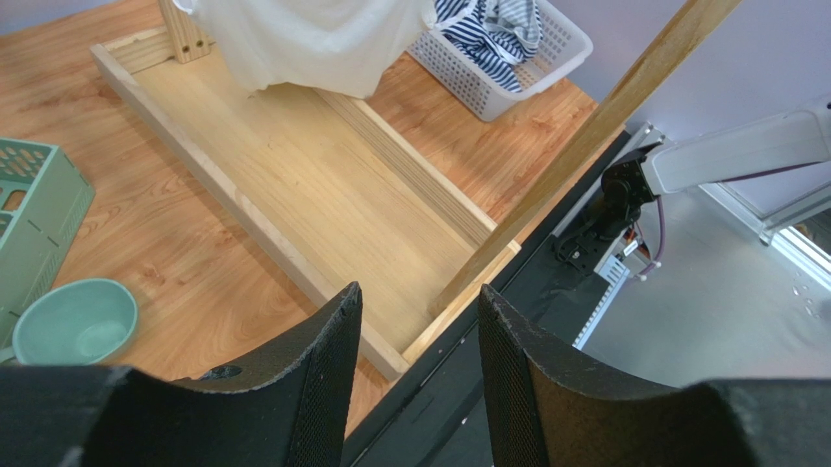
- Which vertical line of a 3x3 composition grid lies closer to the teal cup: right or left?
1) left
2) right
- 1
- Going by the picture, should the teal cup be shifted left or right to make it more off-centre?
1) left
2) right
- 1
